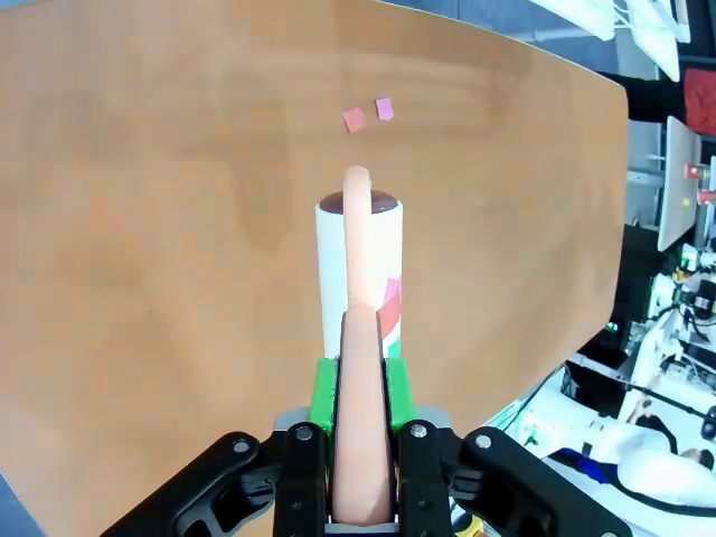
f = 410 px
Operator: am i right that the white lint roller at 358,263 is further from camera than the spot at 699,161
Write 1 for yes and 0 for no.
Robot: 0
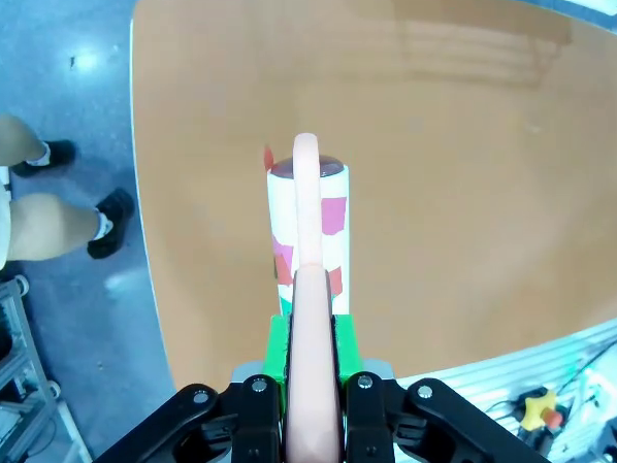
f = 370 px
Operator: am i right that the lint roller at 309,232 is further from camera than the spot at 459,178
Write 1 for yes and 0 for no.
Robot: 0
